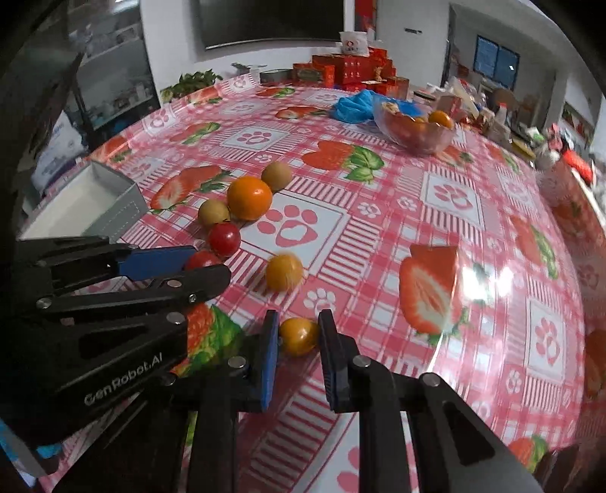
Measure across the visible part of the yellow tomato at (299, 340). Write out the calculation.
Actual size ≈ 2.1 cm
Edges: (297, 317), (301, 356)
Size in the image = √((301 - 297)² + (356 - 317)²) = 39 px
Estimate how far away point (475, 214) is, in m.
0.185
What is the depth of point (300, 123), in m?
0.313
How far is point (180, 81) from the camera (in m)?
1.165
